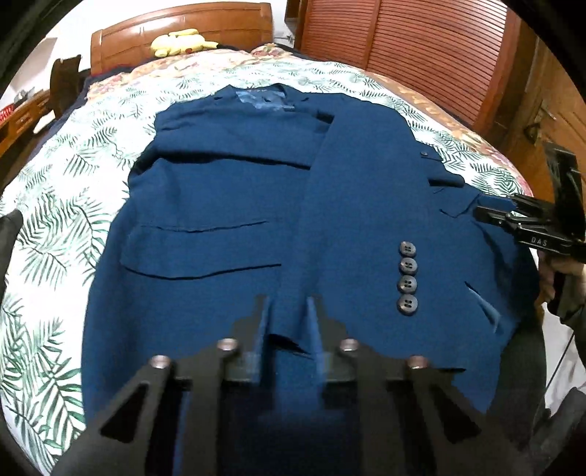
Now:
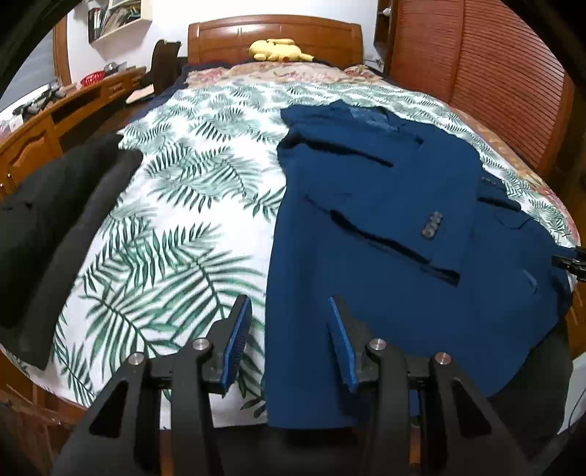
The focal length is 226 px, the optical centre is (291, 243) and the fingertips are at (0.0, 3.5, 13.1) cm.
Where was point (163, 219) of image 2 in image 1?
[29, 311]
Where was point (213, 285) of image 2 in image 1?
[65, 402]
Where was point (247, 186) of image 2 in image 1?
[94, 243]
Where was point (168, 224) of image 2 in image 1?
[33, 317]
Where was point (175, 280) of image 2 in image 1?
[44, 395]
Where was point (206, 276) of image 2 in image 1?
[59, 393]
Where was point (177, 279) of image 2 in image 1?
[45, 393]
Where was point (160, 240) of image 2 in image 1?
[31, 338]
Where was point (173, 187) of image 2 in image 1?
[38, 259]
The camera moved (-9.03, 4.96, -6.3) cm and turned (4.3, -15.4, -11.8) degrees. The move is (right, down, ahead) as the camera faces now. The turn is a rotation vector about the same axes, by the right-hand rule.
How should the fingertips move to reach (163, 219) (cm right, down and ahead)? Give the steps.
Same point in image 1: (29, 311)
Lens distortion: too large to triangulate
Estimated depth ~ 21.4 cm
Right of the camera ~ -13.7 cm
Down from the camera ~ -2.6 cm
From the fingertips = (right, down, depth) - fingertips = (-13.7, -2.6, 21.4) - (0.0, 3.5, 13.1) = (-13.7, -6.1, 8.3) cm
If I closed now, would that point be between the fingertips? no
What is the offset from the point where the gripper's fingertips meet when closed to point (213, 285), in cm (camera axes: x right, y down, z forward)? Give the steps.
Same point in image 1: (65, 402)
Lens distortion: too large to triangulate
Estimated depth ~ 15.1 cm
Right of the camera ~ -5.5 cm
Down from the camera ~ 3.0 cm
From the fingertips = (right, down, depth) - fingertips = (-5.5, 3.0, 15.1) - (0.0, 3.5, 13.1) = (-5.5, -0.5, 2.0) cm
If I closed now, would that point be between the fingertips? no
